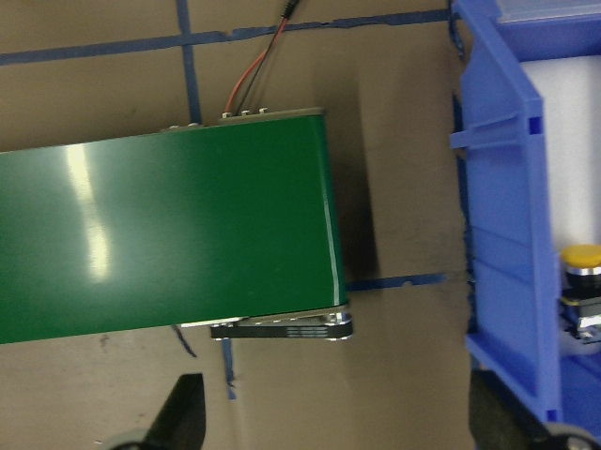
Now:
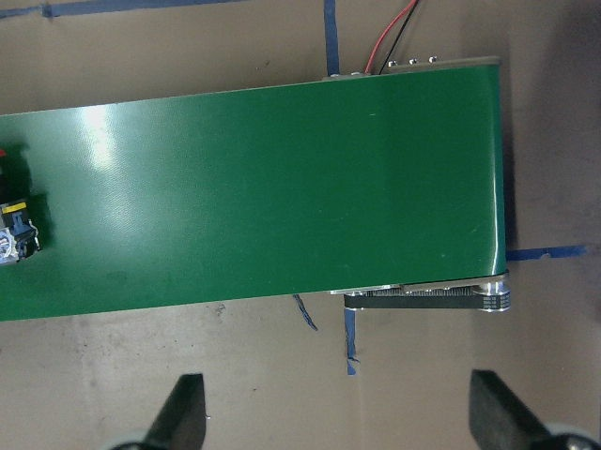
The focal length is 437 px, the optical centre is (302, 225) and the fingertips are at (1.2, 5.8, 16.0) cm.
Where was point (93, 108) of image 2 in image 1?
out of view
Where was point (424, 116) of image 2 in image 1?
[256, 163]
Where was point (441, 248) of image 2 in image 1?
[282, 283]
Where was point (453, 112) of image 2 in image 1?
[282, 159]
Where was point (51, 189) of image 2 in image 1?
out of view
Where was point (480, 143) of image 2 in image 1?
[310, 186]
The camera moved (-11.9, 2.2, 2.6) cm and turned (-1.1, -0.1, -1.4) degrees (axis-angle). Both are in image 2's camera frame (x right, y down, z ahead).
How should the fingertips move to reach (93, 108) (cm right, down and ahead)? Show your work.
Same point in image 1: out of view, so can't triangulate
Depth by eye ~ 30.6 cm
Right of the camera = (x - centre x) * depth / focal length = (93 - 302) * 30.6 / 437 = -14.6 cm
Down from the camera = (y - centre y) * depth / focal length = (108 - 225) * 30.6 / 437 = -8.2 cm
Offset = (right, down, depth) - fingertips = (-14.6, -8.2, 30.6) - (1.2, 5.8, 16.0) = (-15.8, -14.0, 14.6) cm
Between the fingers? no
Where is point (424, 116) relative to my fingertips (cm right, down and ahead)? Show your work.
Same point in image 1: (256, 163)
Lens distortion: small
Without the rotation = (256, 163) rotated by (1.1, 0.1, 1.4) degrees = (258, 153)
Shift in x = 258 - 424 = -166 px
Pixels from centre = 258 - 302 = -44 px
Depth = (focal length * move right - pixels from centre * move ahead) / shift = (437 * (-11.9) - (-44) * 2.6) / (-166) = (-5200.3 - (-114.4)) / (-166) = -5085.9 / (-166) = 30.6 cm
Right of the camera = (x - centre x) * depth / focal length = (424 - 302) * 30.6 / 437 = 8.5 cm
Down from the camera = (y - centre y) * depth / focal length = (116 - 225) * 30.6 / 437 = -7.6 cm
Offset = (right, down, depth) - fingertips = (8.5, -7.6, 30.6) - (1.2, 5.8, 16.0) = (7.3, -13.4, 14.6) cm
Between the fingers? no
